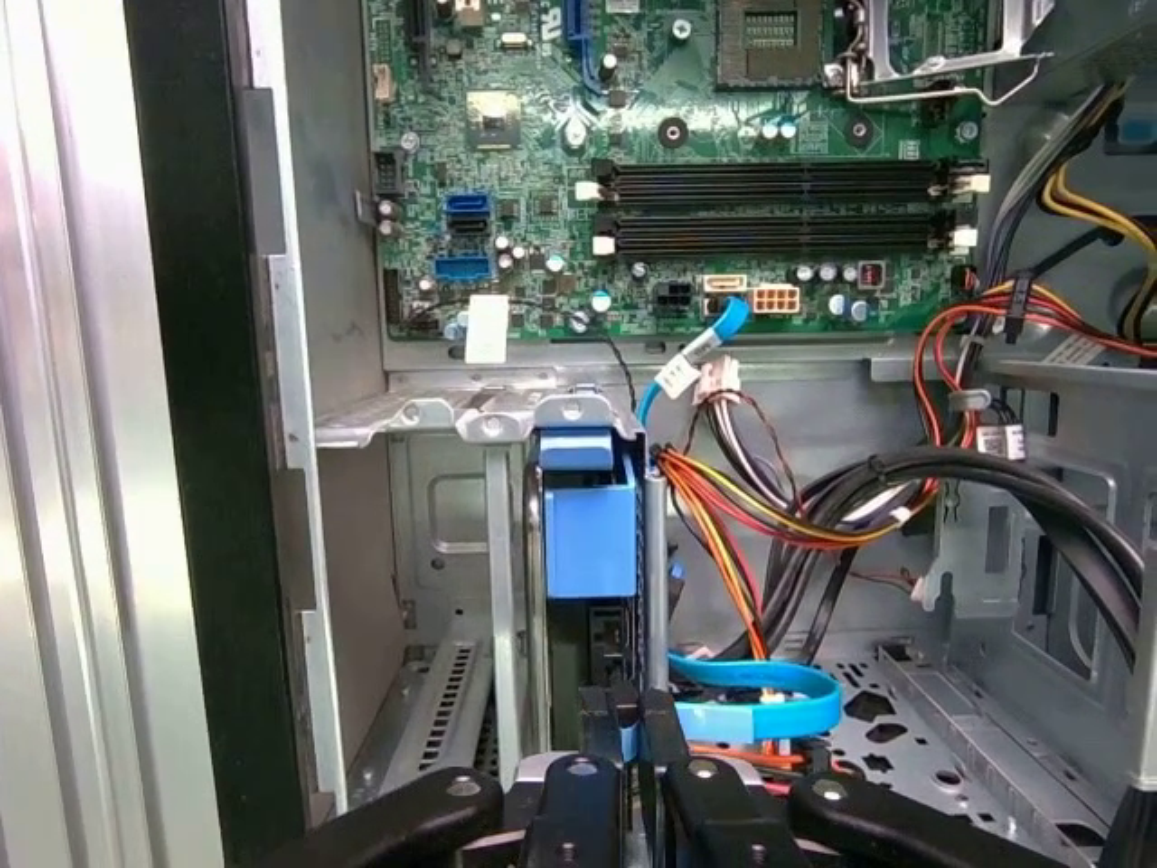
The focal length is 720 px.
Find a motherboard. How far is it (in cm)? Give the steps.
Position in the image: (620, 167)
Endpoints: (375, 169), (982, 169)
Span in the image = 982 - 375 = 607 px
Physical span ≈ 24.2 cm
Depth = focal length * physical span / span in the image = 720 * 24.2 / 607 = 28.7 cm
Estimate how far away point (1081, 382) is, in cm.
23.8
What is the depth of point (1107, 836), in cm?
20.6
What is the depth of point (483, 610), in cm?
33.4
